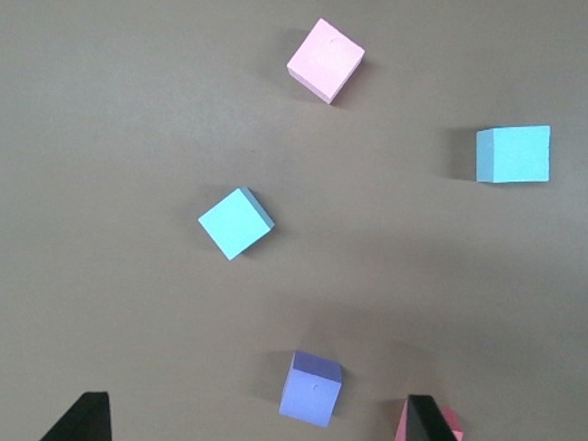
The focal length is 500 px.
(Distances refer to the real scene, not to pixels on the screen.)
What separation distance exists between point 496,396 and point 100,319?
52.3 centimetres

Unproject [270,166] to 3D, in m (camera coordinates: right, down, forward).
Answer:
(-0.029, -0.066, 0.624)

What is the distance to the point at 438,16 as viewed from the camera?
0.60 meters

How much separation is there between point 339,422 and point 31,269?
1.481 ft

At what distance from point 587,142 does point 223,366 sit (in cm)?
52.8

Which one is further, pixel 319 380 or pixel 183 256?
pixel 183 256

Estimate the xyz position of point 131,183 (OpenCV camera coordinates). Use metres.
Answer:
(-0.205, -0.047, 0.635)

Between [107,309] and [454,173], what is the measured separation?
0.47 m

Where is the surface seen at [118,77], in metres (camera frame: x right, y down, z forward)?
(-0.217, -0.177, 0.623)

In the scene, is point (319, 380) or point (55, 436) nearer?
point (55, 436)

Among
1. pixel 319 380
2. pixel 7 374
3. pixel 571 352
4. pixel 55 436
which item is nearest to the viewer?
pixel 55 436

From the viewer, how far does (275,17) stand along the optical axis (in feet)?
1.99

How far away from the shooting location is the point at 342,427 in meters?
0.65

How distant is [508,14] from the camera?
0.59 metres

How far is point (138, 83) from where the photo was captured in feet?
2.04

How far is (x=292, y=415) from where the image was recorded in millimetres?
593

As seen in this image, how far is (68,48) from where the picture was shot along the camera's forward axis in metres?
0.62

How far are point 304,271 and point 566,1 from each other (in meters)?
0.44

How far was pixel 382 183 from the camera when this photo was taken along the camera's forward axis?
0.62 m

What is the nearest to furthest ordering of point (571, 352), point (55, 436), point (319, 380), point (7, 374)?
point (55, 436), point (319, 380), point (571, 352), point (7, 374)

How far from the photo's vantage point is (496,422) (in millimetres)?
640

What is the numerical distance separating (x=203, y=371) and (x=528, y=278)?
43.1 cm
